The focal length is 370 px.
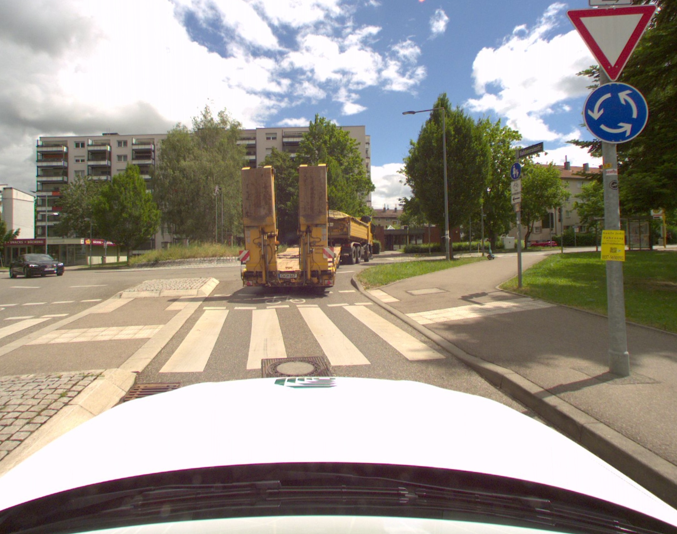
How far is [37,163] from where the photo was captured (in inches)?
2456

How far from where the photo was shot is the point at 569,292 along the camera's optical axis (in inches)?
337

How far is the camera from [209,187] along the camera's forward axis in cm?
4370

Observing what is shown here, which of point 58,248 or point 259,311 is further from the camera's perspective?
point 58,248

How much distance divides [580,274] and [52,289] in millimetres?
17780

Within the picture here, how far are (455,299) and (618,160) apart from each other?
212 inches

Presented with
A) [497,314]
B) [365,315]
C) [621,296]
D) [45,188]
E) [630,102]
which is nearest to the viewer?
[630,102]

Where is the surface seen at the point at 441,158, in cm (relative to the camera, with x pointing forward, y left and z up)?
(2160, -576, 617)

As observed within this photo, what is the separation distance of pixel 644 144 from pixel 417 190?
14.4 meters

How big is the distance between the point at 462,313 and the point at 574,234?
6659cm

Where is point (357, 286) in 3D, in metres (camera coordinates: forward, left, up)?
(11.48, -0.50, -0.55)

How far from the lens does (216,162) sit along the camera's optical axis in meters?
45.6

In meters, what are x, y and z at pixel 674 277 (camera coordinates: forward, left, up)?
(12.30, -9.89, -0.24)

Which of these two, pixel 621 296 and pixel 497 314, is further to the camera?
pixel 621 296

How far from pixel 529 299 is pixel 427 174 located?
15.6 m

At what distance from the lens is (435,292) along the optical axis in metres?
9.64

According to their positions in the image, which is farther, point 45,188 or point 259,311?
point 45,188

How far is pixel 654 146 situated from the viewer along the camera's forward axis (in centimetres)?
914

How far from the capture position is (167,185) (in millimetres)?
44360

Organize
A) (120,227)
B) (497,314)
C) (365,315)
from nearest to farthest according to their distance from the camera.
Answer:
(497,314) < (365,315) < (120,227)

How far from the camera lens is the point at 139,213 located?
35.3 m

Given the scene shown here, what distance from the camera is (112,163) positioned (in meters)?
65.0

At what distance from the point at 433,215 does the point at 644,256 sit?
36.9 feet
